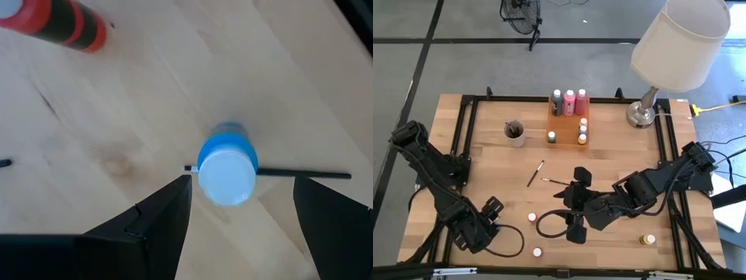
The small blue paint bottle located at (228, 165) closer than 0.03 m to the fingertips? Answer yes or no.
yes
